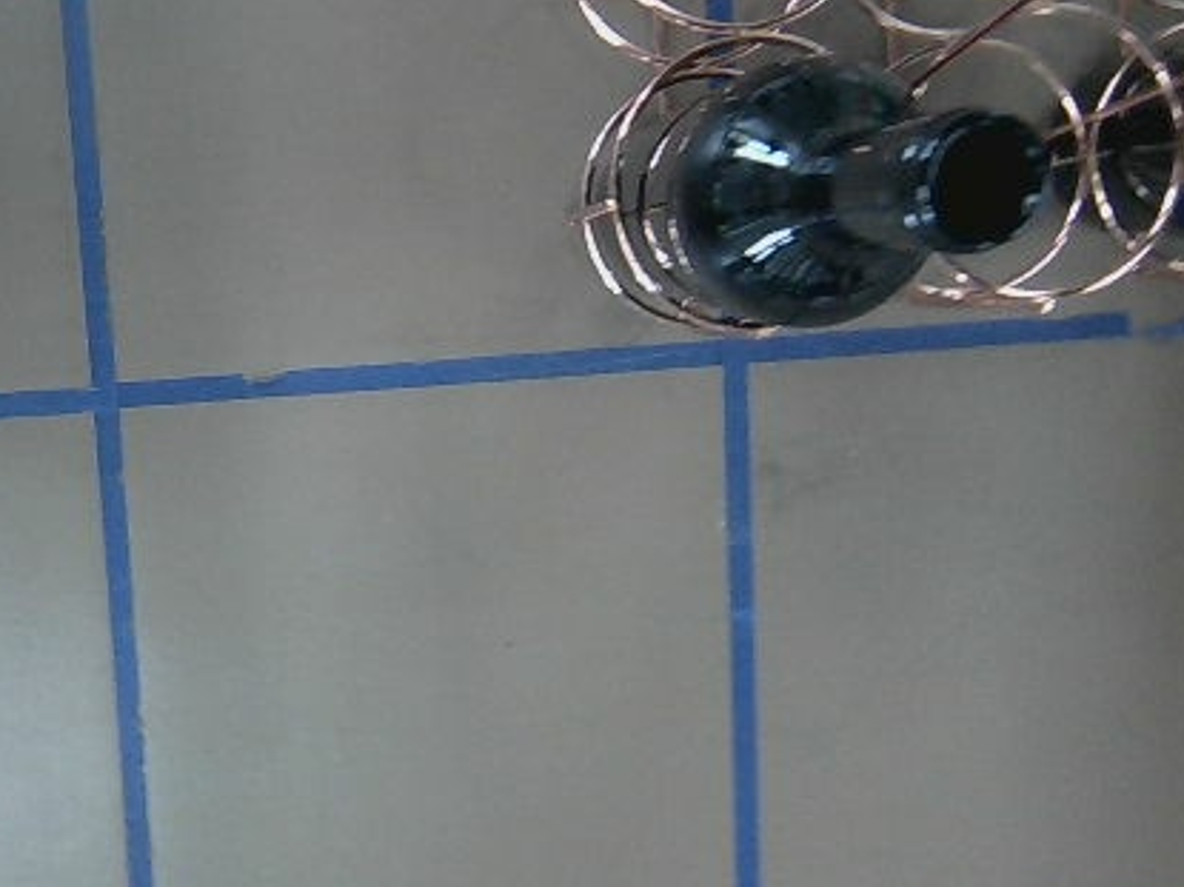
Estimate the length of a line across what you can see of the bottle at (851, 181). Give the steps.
Physical size ≈ 6.6 cm
Edge pixels: (792, 62), (904, 286)
Apparent size = √((904 - 792)² + (286 - 62)²) = 250 px
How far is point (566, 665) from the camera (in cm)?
51.8
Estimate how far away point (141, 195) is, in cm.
49.9
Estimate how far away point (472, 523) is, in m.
0.512
